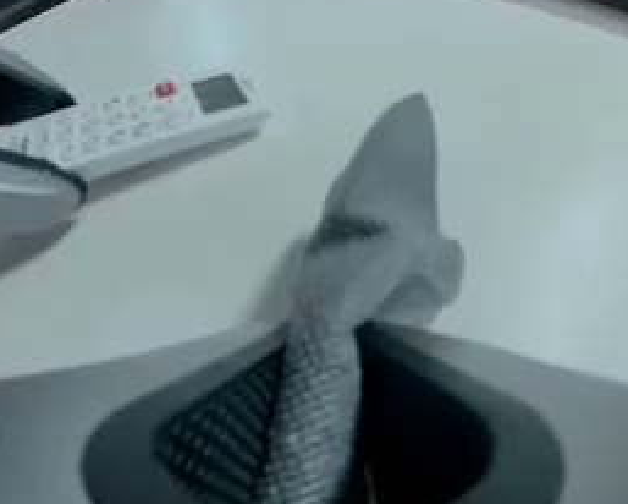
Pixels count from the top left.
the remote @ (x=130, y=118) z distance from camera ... 15.6 cm
